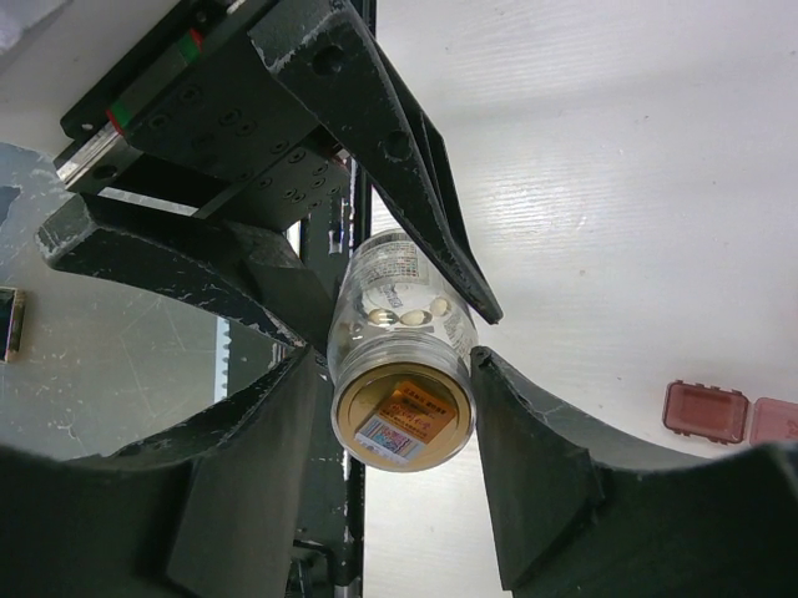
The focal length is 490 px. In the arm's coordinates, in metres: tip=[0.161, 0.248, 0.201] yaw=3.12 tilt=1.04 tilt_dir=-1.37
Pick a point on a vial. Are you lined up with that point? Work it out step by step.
Vial: at (403, 333)
Going straight down, the gripper lands at: (392, 355)
Gap right in the image ≈ 0.008 m
Gap up in the image ≈ 0.006 m
Image right, in the arm's axes = (cos(yaw), sin(yaw)) = (cos(3.12), sin(3.12)) = (-1.000, 0.022)
Image up, in the arm's axes = (-sin(yaw), cos(yaw)) = (-0.022, -1.000)
Move = gap right × image right + gap up × image up = 0.008 × (-1.000, 0.022) + 0.006 × (-0.022, -1.000) = (-0.008, -0.006) m
Target = tip + move = (0.161, 0.248) + (-0.008, -0.006) = (0.153, 0.242) m
Length of the move = √((-0.008)² + (-0.006)²) = 0.010 m
Lined up (within 0.02 m)? 0.010 < 0.02, so yes
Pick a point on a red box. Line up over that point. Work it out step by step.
Red box: at (705, 411)
Going straight down, the gripper lands at: (392, 355)
Gap right in the image ≈ 0.117 m
Gap up in the image ≈ -0.031 m
Image right, in the arm's axes = (cos(yaw), sin(yaw)) = (cos(3.12), sin(3.12)) = (-1.000, 0.022)
Image up, in the arm's axes = (-sin(yaw), cos(yaw)) = (-0.022, -1.000)
Move = gap right × image right + gap up × image up = 0.117 × (-1.000, 0.022) + (-0.031) × (-0.022, -1.000) = (-0.116, 0.034) m
Target = tip + move = (0.161, 0.248) + (-0.116, 0.034) = (0.045, 0.282) m
Length of the move = √((-0.116)² + 0.034²) = 0.121 m
Lined up before the move (within 0.02 m)? 0.121 ≥ 0.02, so no
